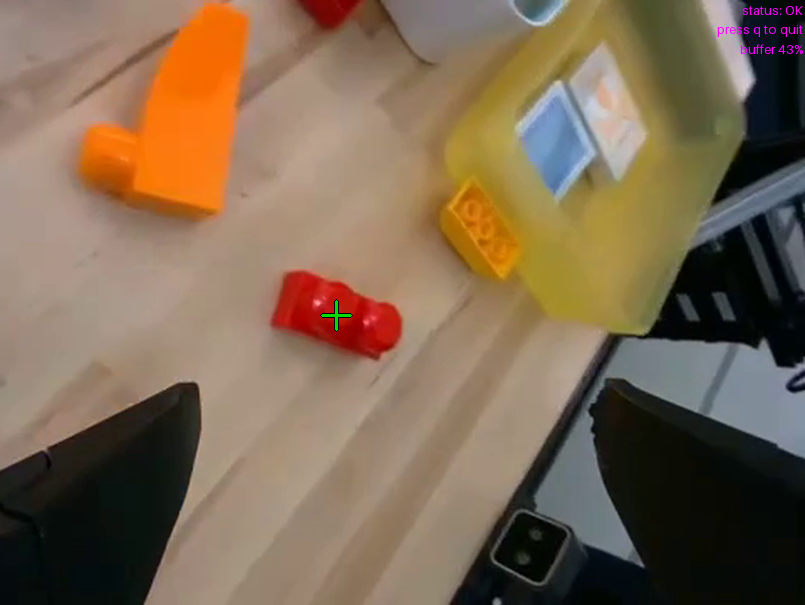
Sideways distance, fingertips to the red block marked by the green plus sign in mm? 15 millimetres left
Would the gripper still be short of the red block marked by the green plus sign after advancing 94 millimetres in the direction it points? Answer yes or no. yes
